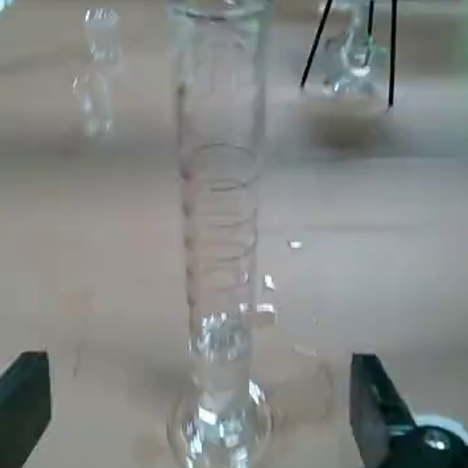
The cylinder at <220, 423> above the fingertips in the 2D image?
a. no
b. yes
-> a. no
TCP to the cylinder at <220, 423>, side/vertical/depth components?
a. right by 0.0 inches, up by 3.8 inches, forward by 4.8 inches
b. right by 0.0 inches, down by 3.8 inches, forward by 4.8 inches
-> b. right by 0.0 inches, down by 3.8 inches, forward by 4.8 inches
